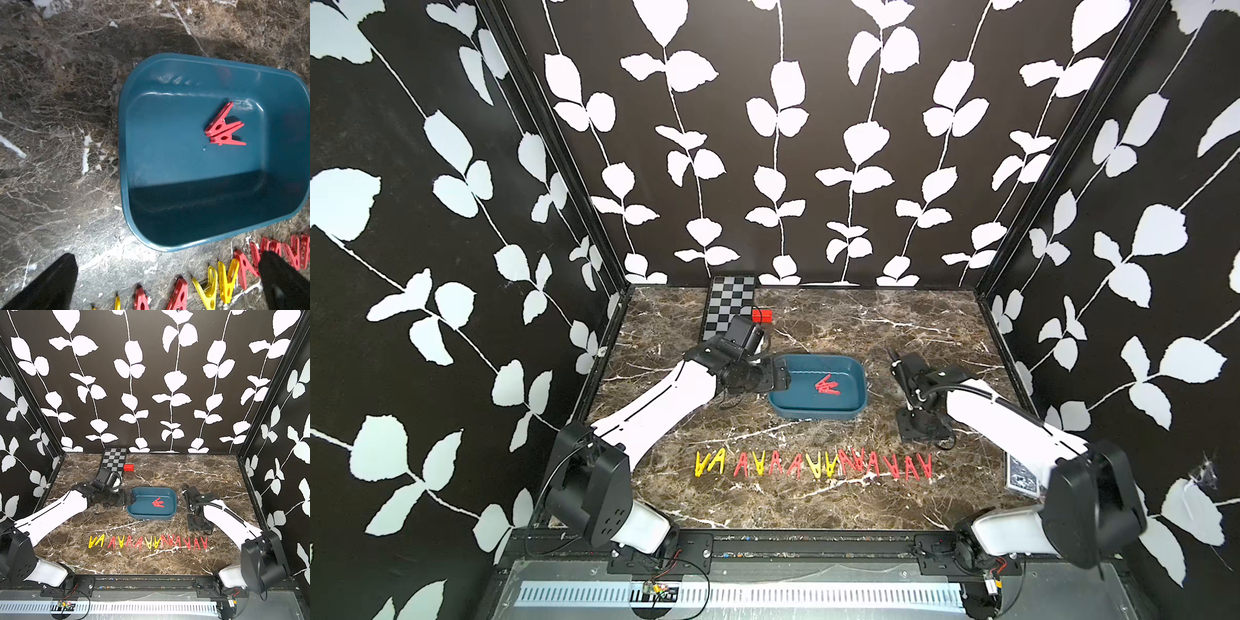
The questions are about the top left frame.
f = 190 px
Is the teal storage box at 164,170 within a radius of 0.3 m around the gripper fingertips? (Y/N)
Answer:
Y
